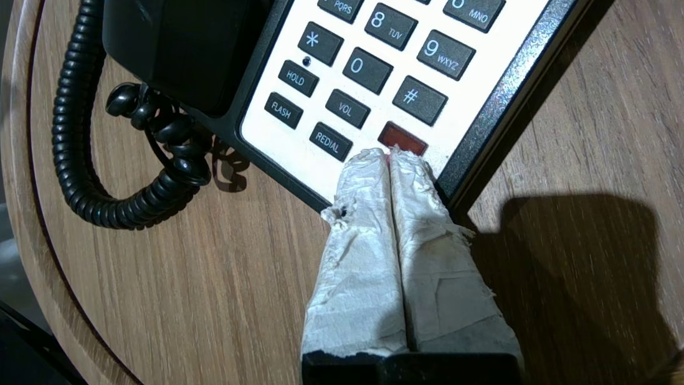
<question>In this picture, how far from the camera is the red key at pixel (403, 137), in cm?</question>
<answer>I'd estimate 12.5 cm.</answer>
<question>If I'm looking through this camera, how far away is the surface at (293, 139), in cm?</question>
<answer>Approximately 14.3 cm.</answer>
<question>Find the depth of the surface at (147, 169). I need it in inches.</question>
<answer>It's roughly 8.4 in from the lens.</answer>
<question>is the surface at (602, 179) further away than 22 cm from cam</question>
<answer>No</answer>
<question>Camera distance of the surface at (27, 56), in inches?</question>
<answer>It's 9.9 in away.</answer>
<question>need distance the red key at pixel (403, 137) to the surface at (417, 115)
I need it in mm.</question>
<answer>Approximately 8 mm.</answer>
